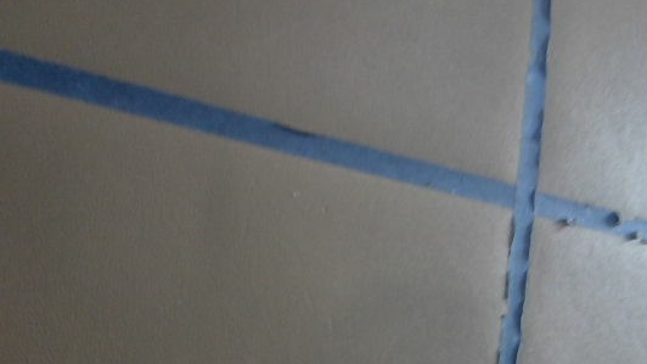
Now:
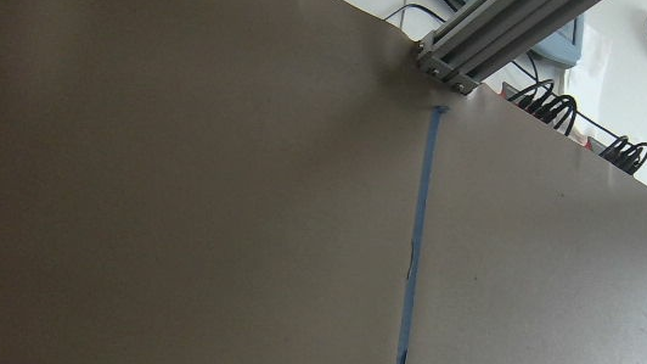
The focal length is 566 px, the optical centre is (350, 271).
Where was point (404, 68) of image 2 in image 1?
out of view
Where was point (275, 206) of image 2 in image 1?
out of view
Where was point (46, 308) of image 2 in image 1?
out of view
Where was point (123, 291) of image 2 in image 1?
out of view
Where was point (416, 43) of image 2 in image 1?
out of view
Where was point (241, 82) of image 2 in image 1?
out of view
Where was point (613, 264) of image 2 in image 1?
out of view
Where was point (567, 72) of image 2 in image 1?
out of view
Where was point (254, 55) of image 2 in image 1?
out of view
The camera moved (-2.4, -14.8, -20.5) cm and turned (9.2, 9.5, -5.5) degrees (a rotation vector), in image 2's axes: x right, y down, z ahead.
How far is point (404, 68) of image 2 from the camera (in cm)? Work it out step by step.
In image 1: out of view, so can't triangulate
Depth by eye: about 52.0 cm
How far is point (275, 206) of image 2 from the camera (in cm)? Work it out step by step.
In image 1: out of view, so can't triangulate
Depth by eye: about 42.7 cm
